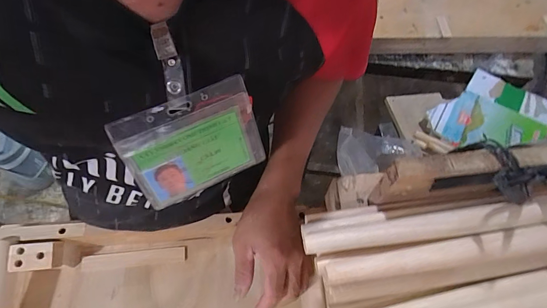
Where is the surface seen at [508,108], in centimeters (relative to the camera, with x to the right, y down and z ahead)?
(55.7, -10.9, 79.4)

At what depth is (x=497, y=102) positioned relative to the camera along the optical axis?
2.631 ft

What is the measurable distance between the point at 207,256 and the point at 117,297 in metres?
0.142

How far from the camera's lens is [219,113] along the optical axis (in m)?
0.254

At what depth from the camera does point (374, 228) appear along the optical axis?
332mm

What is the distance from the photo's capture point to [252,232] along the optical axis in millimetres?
408

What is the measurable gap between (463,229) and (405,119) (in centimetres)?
52.4

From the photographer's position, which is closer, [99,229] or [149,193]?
[149,193]

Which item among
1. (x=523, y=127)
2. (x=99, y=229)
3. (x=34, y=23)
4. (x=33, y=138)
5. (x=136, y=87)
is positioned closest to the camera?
(x=34, y=23)

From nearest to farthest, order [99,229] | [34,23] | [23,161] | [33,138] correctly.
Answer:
[34,23], [33,138], [99,229], [23,161]

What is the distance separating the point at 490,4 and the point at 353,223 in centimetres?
86.7

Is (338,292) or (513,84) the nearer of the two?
(338,292)

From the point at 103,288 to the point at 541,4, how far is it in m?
1.142

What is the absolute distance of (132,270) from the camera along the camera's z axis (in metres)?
0.514

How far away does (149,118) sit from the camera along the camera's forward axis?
23.3cm

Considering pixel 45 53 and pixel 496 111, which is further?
pixel 496 111

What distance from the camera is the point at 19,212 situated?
144.3 centimetres

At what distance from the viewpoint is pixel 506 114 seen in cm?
79.0

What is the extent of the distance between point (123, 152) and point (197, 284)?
338 millimetres

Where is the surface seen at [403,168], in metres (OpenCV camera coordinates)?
(0.125, 0.014, 0.320)

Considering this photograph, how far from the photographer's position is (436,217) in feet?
1.074

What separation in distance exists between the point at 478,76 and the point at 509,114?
117mm

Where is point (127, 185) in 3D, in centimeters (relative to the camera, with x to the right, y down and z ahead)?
(-16.4, 3.6, 37.7)
